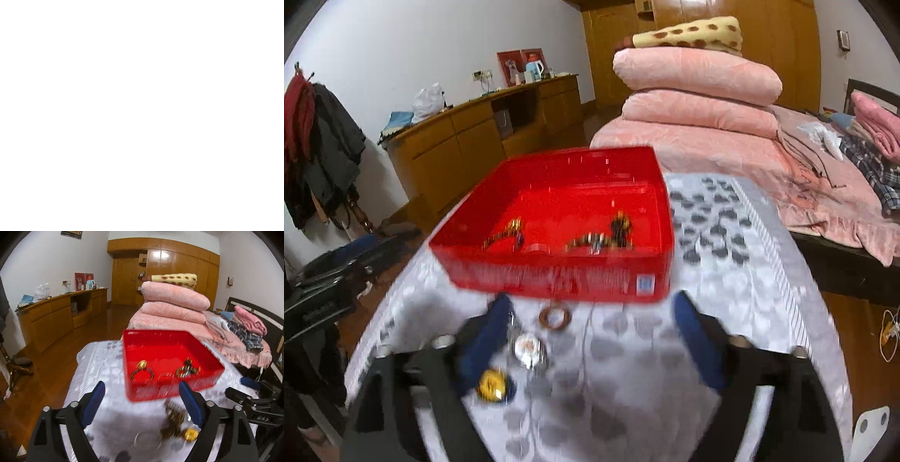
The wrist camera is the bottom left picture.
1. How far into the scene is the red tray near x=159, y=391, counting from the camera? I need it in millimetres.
Maybe 196 mm.
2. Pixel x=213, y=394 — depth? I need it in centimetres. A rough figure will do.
23 cm, roughly.
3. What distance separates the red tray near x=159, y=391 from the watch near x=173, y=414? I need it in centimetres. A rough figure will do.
6 cm or so.
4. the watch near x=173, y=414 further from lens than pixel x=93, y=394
yep
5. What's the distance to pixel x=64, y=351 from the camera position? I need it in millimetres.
Maybe 1102 mm.
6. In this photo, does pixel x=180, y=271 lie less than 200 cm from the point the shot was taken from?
nope
